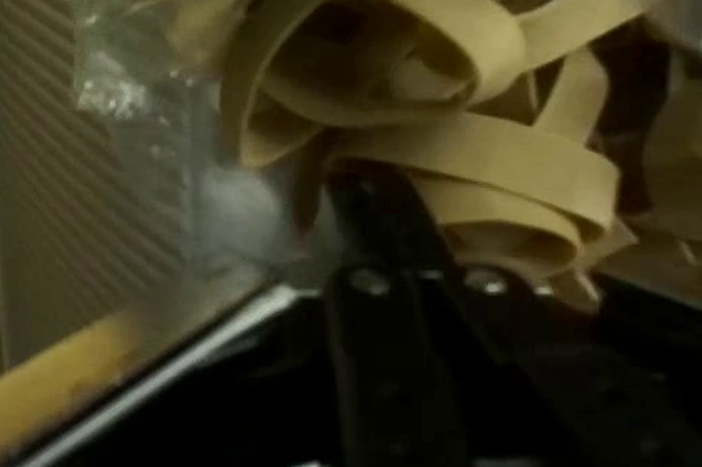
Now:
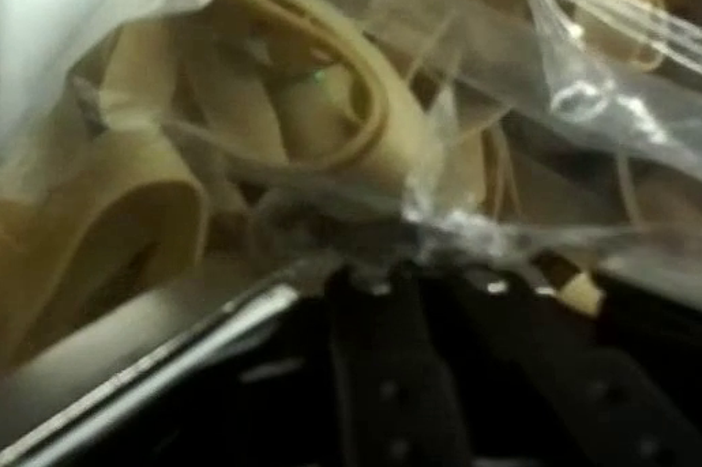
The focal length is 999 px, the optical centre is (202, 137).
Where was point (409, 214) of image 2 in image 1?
moved
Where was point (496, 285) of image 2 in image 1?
on the gripper
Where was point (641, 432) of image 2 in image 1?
on the gripper
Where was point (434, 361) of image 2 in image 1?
on the gripper
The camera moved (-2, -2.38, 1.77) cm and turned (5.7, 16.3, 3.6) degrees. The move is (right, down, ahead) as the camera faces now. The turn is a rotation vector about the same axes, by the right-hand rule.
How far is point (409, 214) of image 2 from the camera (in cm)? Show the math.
In image 1: it moved, so can't triangulate
Depth by eye: about 13.7 cm
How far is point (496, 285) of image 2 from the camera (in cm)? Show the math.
In image 1: it moves with the camera, so can't triangulate
Depth by eye: about 12.8 cm
